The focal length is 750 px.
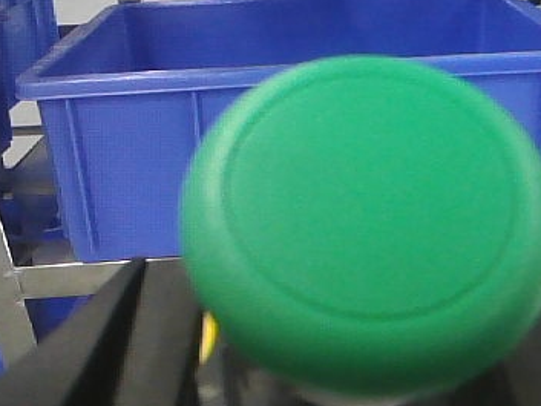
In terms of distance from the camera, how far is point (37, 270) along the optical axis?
698 millimetres

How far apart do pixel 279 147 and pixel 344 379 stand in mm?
25

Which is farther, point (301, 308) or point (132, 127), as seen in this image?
point (132, 127)

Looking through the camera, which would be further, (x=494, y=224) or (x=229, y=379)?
(x=229, y=379)

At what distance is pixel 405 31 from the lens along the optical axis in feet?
2.999

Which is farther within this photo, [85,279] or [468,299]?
[85,279]

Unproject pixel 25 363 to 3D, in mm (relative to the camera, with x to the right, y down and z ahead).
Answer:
(-27, 17, 89)

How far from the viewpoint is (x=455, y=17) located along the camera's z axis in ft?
2.965

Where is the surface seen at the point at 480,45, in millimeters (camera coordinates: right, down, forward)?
(258, -193, 898)

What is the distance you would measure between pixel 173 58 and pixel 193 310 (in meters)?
0.869

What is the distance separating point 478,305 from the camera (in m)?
0.074

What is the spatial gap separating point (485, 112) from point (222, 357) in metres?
0.044

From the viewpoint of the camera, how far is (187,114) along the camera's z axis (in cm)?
61.4

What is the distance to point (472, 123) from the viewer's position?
0.271ft

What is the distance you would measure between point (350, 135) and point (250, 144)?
11mm

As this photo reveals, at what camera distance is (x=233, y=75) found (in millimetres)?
594

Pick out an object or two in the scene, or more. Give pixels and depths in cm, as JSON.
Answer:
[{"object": "green button", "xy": [370, 224], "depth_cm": 7.7}]

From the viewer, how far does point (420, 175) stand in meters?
0.080
